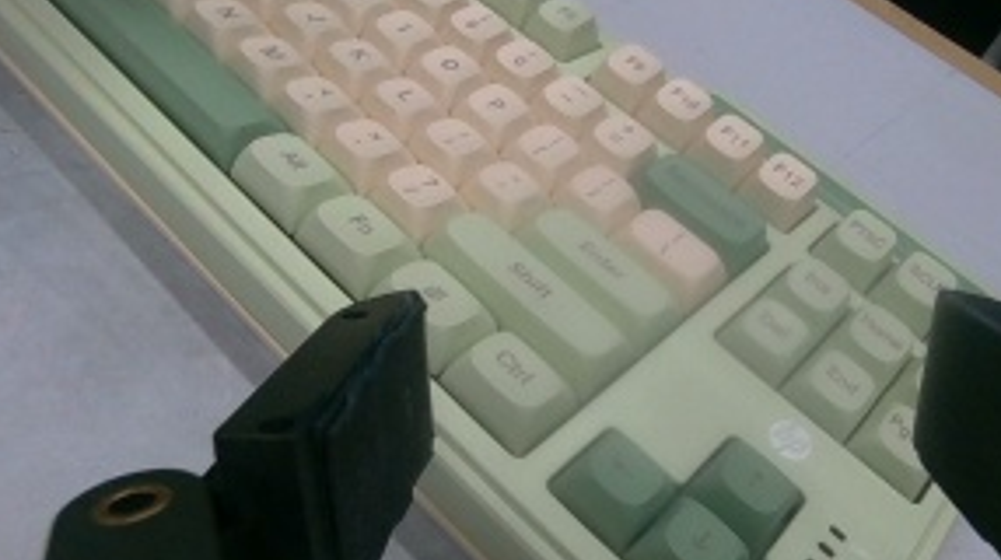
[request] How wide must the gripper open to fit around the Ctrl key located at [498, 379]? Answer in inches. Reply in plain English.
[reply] About 0.8 in across.
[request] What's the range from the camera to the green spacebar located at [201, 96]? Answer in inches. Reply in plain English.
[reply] Its depth is about 6.8 in.
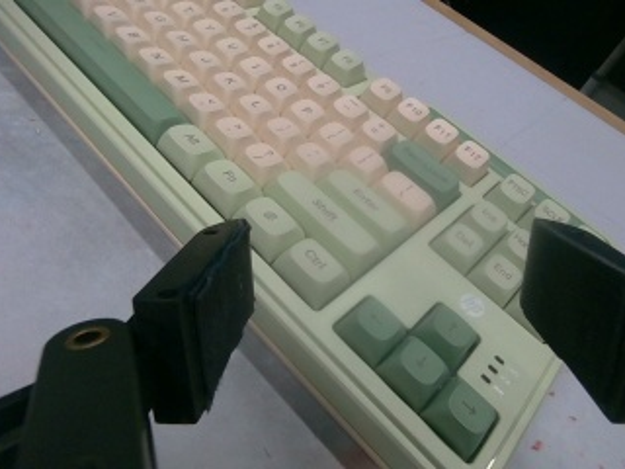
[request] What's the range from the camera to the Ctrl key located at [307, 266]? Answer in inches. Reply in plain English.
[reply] Its depth is about 5.7 in.
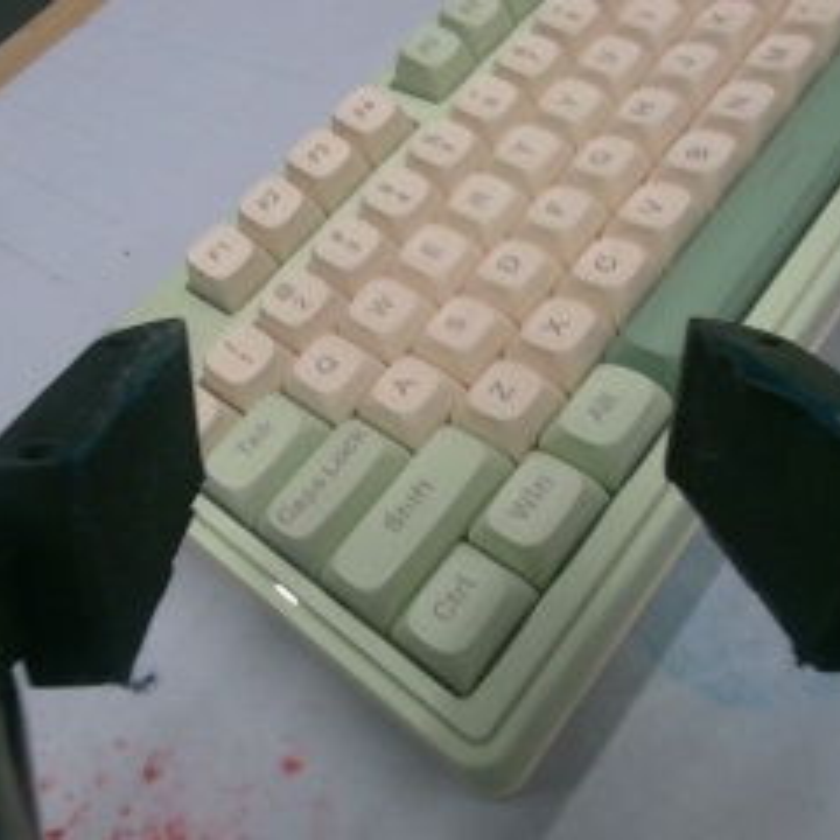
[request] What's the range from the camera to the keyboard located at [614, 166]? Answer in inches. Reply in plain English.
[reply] Its depth is about 7.0 in.
